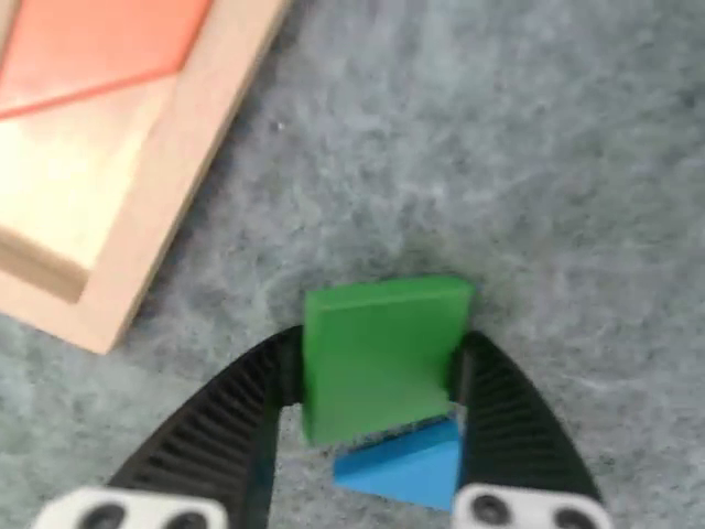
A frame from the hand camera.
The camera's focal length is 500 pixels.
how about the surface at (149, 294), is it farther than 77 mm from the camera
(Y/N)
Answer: Y
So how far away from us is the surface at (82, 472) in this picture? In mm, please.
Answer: approximately 137 mm
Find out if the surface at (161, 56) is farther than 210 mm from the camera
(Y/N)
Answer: N
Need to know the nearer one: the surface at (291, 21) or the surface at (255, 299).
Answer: the surface at (291, 21)
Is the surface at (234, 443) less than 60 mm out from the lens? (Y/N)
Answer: N
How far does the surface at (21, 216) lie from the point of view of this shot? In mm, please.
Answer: approximately 104 mm
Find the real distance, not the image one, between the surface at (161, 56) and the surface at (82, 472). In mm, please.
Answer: approximately 115 mm
